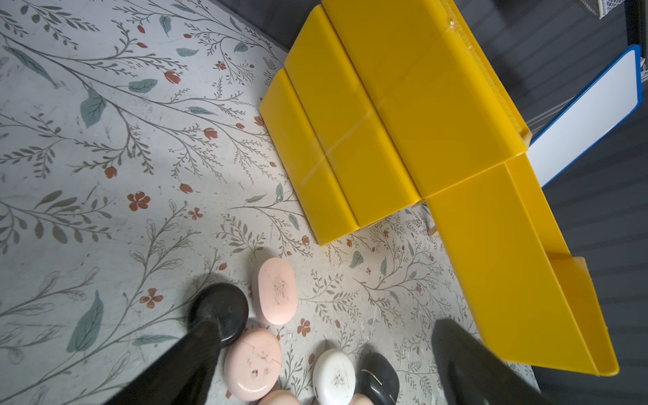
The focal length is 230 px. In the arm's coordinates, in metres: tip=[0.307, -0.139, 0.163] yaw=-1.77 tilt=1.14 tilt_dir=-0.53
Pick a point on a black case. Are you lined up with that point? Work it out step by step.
Black case: at (225, 307)
Where the gripper would land if lowered vertically: (229, 343)
Gap right in the image ≈ -0.010 m
Gap up in the image ≈ 0.024 m
Image right, in the arm's axes = (cos(yaw), sin(yaw)) = (cos(-1.77), sin(-1.77)) = (-0.198, -0.980)
Image up, in the arm's axes = (-sin(yaw), cos(yaw)) = (0.980, -0.198)
Move = gap right × image right + gap up × image up = -0.010 × (-0.198, -0.980) + 0.024 × (0.980, -0.198) = (0.025, 0.005) m
Goal = tip + move = (0.307, -0.139) + (0.025, 0.005) = (0.332, -0.134) m
Distance to move = √(0.025² + 0.005²) = 0.025 m
Lined up (within 0.02 m)? 0.025 ≥ 0.02, so no
